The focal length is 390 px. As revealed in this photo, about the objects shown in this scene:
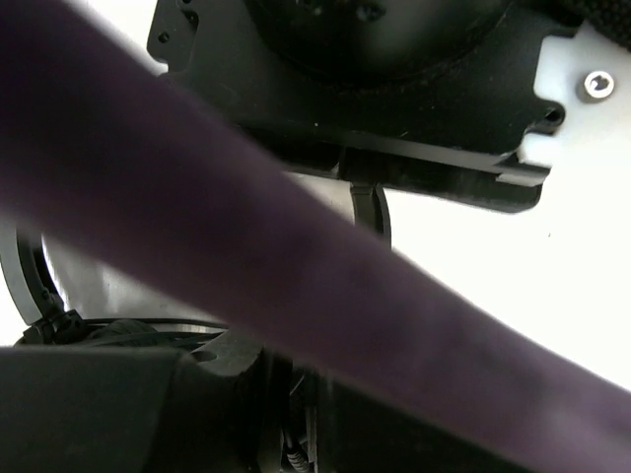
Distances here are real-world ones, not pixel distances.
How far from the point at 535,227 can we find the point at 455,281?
68 millimetres

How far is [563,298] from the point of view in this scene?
265mm

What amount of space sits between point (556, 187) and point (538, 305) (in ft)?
0.260

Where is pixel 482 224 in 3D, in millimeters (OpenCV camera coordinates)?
(101, -11, 232)

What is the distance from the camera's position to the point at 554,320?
0.869ft

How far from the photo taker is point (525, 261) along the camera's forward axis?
0.248 metres

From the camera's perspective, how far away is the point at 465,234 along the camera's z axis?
0.752 ft

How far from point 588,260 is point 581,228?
1.00 inches

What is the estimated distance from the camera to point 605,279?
0.277 m

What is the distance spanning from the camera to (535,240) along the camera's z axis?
0.817ft

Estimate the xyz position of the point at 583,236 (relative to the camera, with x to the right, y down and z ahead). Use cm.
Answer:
(18.4, -0.4, 26.3)

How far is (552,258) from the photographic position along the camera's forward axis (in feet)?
0.840

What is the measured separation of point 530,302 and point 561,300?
2.8 cm

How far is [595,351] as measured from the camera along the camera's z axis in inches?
11.16

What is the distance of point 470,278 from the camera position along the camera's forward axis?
23.5 cm

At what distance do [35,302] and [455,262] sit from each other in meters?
0.207

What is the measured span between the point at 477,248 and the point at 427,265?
0.037 metres

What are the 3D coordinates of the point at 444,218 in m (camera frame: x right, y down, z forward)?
(0.074, -0.014, 0.223)
